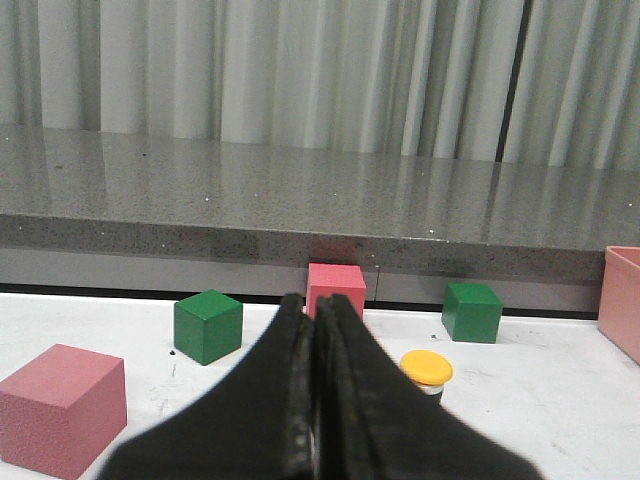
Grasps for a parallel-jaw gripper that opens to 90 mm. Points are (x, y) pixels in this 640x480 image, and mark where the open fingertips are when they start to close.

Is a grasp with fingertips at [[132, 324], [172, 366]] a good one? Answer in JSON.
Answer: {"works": false, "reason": "misses"}

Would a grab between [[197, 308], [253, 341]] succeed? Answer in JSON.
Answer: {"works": true}

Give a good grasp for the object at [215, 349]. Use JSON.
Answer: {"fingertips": [[168, 328], [248, 325]]}

